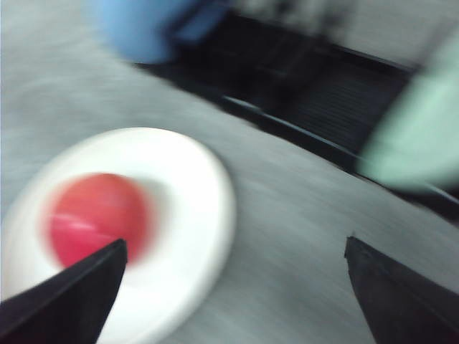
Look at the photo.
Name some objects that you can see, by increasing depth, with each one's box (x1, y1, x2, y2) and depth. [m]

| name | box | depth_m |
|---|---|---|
| red ball | [48, 173, 154, 267] | 0.237 |
| white plate | [1, 128, 235, 343] | 0.290 |
| blue cup | [89, 0, 232, 64] | 0.301 |
| black dish rack | [141, 11, 459, 221] | 0.313 |

